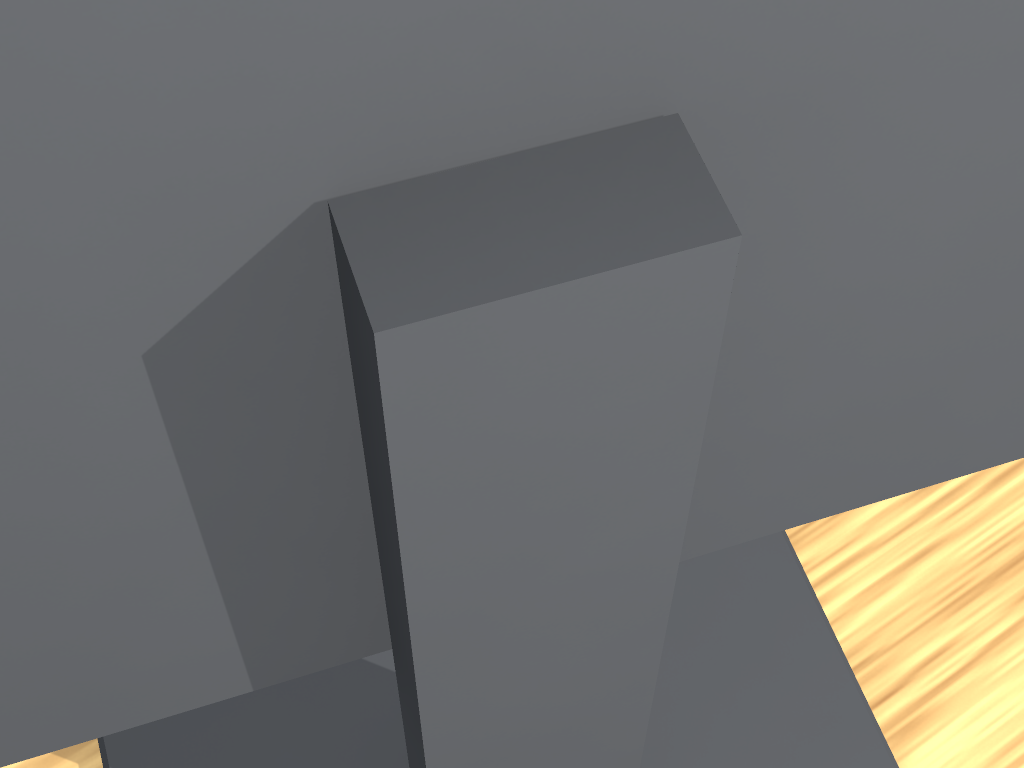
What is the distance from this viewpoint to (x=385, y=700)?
0.480 metres

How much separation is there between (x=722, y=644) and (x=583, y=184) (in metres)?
0.280

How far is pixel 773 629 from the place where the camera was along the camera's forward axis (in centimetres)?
49.3

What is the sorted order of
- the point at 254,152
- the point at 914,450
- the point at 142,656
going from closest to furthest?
the point at 254,152 < the point at 142,656 < the point at 914,450

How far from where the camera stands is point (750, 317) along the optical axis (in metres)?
0.304

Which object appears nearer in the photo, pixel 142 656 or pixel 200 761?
pixel 142 656

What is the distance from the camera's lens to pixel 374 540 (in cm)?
32.7

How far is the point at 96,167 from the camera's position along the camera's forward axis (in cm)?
21.8

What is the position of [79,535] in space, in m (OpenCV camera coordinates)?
(-0.078, 0.027, 0.290)

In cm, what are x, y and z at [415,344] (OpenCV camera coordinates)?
(-1.4, -0.6, 22.8)

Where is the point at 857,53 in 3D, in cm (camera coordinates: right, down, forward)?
(5.4, -5.1, 25.0)

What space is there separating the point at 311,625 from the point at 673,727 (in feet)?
0.536

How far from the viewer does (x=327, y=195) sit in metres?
0.237

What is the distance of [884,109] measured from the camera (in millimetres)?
264

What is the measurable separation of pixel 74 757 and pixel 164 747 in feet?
0.099

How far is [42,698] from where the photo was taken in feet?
1.102

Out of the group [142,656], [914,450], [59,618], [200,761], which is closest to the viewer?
[59,618]

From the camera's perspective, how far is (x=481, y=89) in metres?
0.230

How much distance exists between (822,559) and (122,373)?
31.2 centimetres

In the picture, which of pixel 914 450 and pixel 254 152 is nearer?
pixel 254 152

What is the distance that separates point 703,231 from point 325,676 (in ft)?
0.939

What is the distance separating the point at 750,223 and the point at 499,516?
6.7 cm

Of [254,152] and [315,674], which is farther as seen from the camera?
[315,674]
